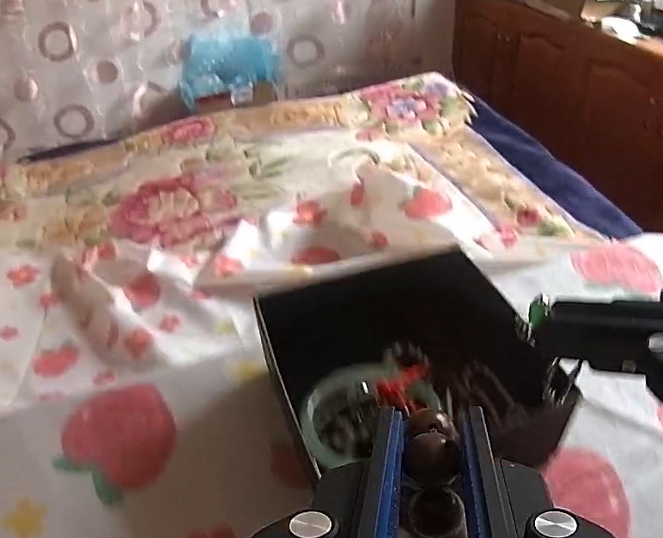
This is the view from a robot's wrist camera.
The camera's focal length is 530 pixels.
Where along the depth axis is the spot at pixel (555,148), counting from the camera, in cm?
171.8 centimeters
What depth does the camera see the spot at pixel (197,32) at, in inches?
71.3 inches
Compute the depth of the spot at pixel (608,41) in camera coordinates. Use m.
1.344 meters
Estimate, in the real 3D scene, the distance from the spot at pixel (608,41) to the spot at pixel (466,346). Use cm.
147.6 centimeters
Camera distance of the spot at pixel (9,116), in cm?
167.3 centimeters
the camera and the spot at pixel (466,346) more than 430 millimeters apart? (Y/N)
N
